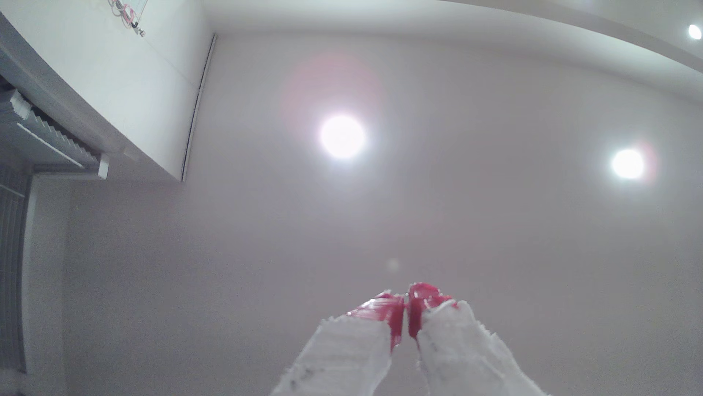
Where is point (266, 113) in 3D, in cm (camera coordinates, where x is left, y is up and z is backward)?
(33.4, 30.4, -141.1)

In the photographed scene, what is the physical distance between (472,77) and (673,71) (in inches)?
36.76

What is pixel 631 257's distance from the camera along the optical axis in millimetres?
1340

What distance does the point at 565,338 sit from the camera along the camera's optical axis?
4.170ft

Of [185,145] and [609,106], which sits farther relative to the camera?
[609,106]

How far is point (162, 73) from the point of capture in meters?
1.078

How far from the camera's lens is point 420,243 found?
4.365 feet

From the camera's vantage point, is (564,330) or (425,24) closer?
(564,330)

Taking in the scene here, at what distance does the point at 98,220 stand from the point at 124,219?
119 millimetres

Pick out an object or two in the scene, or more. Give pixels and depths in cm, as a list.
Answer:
- ceiling (456, 228): 134.3 cm

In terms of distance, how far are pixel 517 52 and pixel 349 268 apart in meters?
0.976

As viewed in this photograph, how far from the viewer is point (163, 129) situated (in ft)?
3.760

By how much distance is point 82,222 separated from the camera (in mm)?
1299

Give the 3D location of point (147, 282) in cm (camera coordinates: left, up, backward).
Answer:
(70.7, -24.0, -126.8)

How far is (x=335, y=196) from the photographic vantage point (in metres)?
1.355

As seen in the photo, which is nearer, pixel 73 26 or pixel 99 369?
pixel 73 26

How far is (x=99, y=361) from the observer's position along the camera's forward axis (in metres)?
1.189

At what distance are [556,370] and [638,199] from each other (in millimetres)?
698
